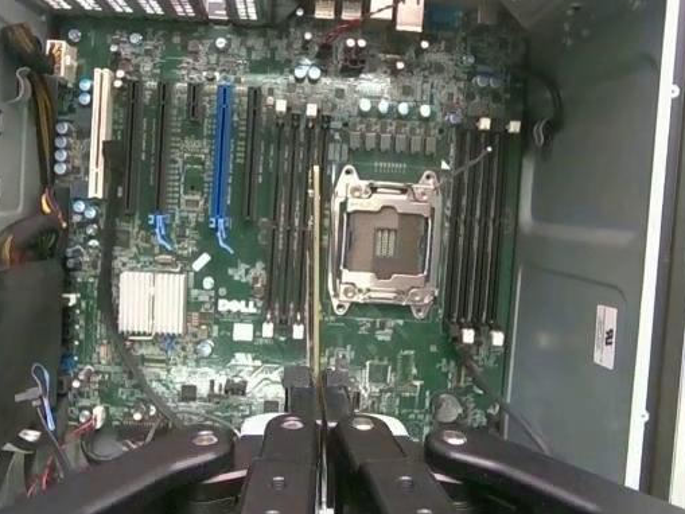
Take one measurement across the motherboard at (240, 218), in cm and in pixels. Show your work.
True size ≈ 30.6 cm
Endpoints: (72, 214), (515, 227)
Size in the image = √((515 − 72)² + (227 − 214)²) = 443 px
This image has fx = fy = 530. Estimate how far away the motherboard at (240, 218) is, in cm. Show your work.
Distance = focal length × true size / size in the image = 530 × 30.6 / 443 = 36.6 cm
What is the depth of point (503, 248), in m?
0.37
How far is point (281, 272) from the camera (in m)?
0.37
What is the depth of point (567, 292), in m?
0.30
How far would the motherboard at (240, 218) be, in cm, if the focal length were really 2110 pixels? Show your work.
Distance = focal length × true size / size in the image = 2110 × 30.6 / 443 = 145.7 cm
